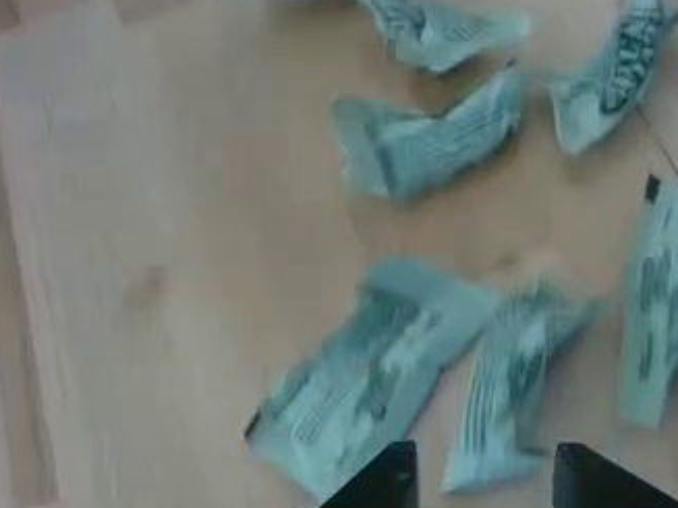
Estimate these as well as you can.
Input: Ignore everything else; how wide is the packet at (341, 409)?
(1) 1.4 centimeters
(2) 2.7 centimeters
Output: 2
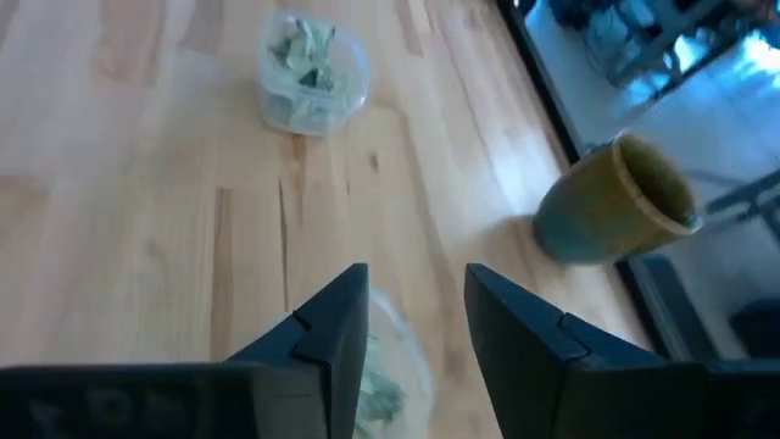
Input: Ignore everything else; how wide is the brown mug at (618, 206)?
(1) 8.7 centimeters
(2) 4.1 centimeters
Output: 1
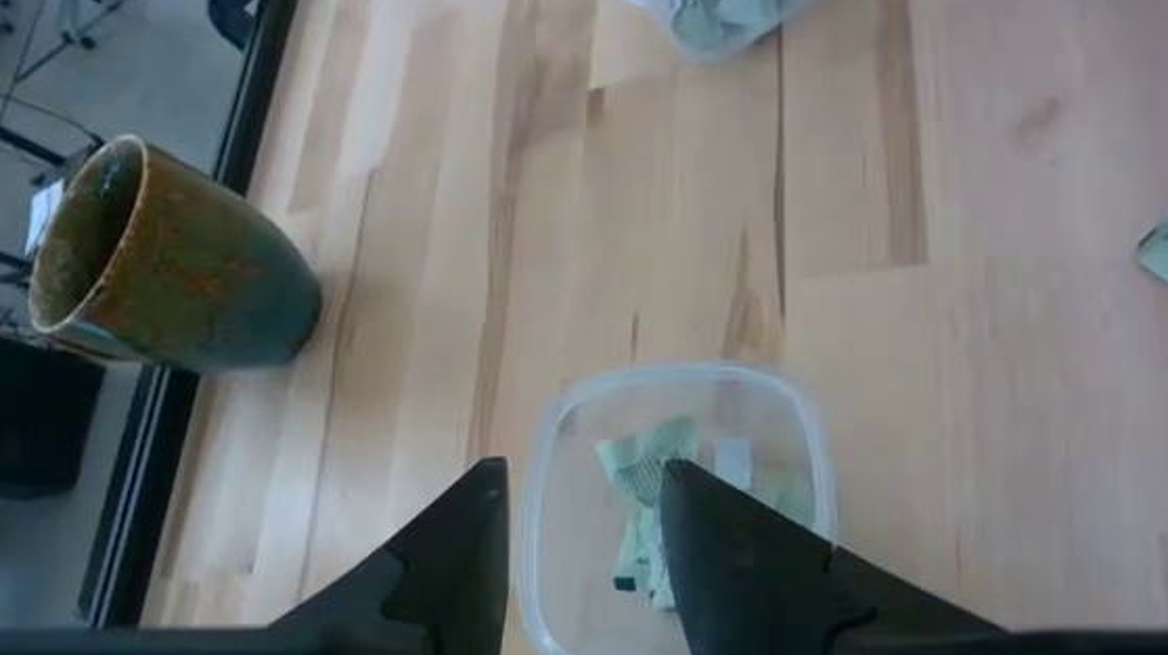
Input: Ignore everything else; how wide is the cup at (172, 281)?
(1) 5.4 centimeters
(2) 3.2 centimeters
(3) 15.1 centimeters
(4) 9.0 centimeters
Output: 4
